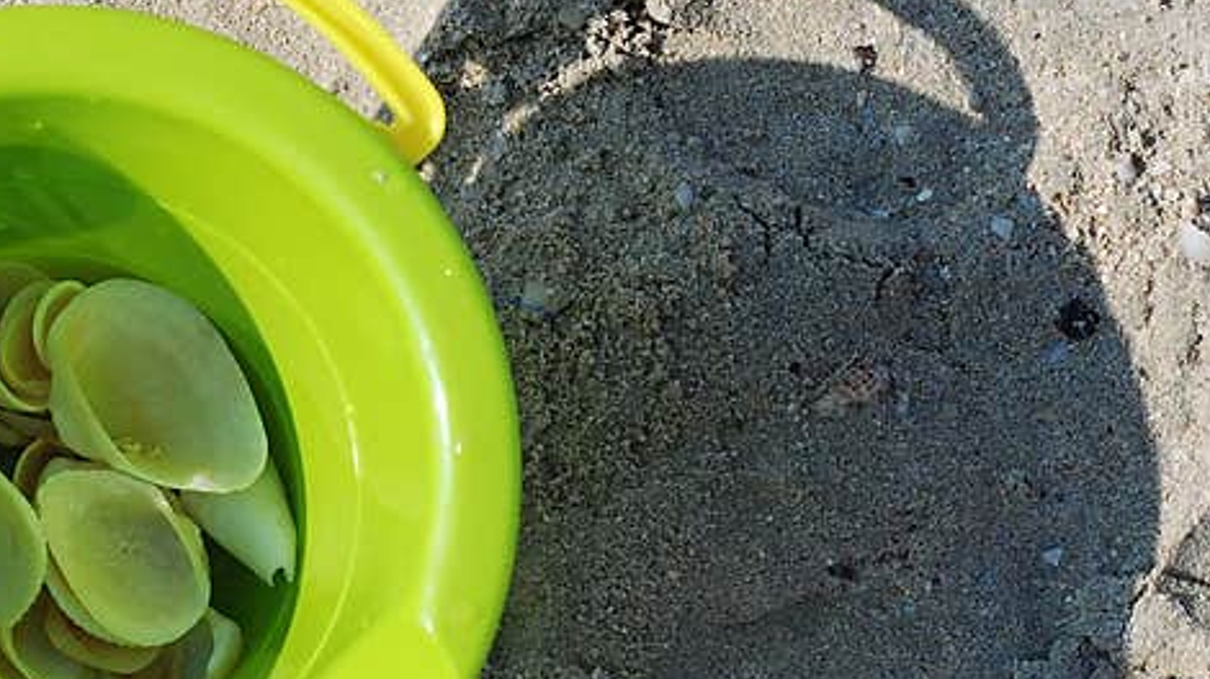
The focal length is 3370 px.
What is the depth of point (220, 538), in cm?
72.9
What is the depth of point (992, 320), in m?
0.772
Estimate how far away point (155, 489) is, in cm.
71.7
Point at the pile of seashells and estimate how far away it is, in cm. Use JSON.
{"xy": [39, 507], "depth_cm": 71.7}
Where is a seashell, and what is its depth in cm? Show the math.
Position in the image: (153, 389)
Edges: (63, 309), (253, 479)
Apparent size = sqrt((253 - 63)^2 + (479 - 309)^2) = 255 px
Physical size: about 5.4 cm
Distance = focal length * physical size / apparent size = 3370 * 5.4 / 255 = 71.4 cm
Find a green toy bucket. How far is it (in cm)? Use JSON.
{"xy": [73, 204], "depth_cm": 72.1}
